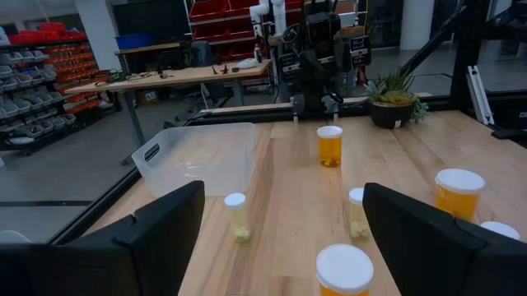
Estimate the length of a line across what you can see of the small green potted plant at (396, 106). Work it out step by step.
Actual span ≈ 11.9 cm
Opposite edges: (383, 77), (404, 124)
Apparent span = √((404 - 383)² + (124 - 77)²) = 51 px
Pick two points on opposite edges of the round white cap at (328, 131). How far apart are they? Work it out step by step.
Actual span ≈ 4.3 cm
Opposite edges: (317, 131), (342, 131)
Apparent span = 342 - 317 = 25 px
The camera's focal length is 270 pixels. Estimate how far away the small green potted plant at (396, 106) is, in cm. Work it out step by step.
Distance from the camera = focal length × actual span / apparent span = 270 × 11.9 / 51 = 63.0 cm
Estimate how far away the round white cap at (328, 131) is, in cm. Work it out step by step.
Distance from the camera = focal length × actual span / apparent span = 270 × 4.3 / 25 = 46.4 cm
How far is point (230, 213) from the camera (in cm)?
32.8
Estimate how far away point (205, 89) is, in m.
3.653
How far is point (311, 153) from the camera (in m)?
0.550
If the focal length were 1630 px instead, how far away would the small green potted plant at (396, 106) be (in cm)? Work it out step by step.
Distance from the camera = focal length × actual span / apparent span = 1630 × 11.9 / 51 = 380.3 cm
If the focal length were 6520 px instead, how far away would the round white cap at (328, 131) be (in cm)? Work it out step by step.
Distance from the camera = focal length × actual span / apparent span = 6520 × 4.3 / 25 = 1121.4 cm
